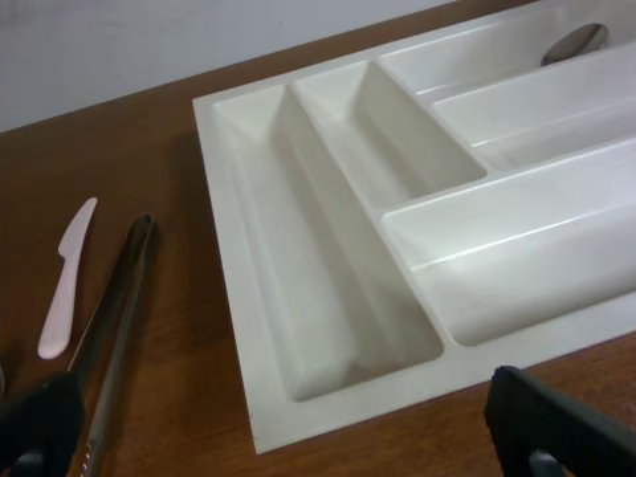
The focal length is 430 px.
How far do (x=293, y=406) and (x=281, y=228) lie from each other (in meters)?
0.17

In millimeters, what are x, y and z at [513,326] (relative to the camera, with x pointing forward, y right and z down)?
(249, 109, 50)

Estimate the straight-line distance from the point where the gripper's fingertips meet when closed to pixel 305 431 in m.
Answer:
0.09

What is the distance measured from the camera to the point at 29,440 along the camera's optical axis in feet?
0.24

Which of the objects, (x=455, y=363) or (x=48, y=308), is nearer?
(x=455, y=363)

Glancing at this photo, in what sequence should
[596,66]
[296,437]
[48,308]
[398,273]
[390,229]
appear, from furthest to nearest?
[596,66] > [48,308] > [390,229] > [398,273] > [296,437]

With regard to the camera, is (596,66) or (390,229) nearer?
(390,229)

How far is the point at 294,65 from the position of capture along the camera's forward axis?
52.8 cm

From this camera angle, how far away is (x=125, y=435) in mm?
229

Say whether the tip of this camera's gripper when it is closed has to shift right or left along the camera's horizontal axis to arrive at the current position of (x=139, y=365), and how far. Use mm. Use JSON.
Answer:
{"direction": "left", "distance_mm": 103}

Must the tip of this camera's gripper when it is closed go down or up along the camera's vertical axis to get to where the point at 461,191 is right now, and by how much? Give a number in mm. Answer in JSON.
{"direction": "up", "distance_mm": 62}

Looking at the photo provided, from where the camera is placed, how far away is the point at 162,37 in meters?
0.51

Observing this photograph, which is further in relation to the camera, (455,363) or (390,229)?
(390,229)

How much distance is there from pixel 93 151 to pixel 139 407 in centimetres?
32.2

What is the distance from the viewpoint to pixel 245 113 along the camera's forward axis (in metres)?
0.39

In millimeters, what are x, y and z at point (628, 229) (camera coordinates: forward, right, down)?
(287, 198, -5)

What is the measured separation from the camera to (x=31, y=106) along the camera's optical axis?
0.52 metres

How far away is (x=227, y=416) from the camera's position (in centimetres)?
23.0

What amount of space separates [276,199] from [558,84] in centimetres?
24.7

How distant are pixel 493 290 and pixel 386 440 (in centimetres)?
11.3

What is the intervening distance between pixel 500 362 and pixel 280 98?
0.30 meters

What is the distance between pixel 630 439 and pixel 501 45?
17.65 inches

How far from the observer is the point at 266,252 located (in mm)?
310

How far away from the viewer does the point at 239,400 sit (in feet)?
0.77

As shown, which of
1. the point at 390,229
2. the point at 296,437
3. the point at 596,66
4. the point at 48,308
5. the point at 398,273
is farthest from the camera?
the point at 596,66

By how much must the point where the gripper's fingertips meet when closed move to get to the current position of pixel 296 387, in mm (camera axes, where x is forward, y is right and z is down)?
(141, -5, 48)

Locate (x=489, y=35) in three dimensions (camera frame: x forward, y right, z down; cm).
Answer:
(42.3, 16.4, -19.5)
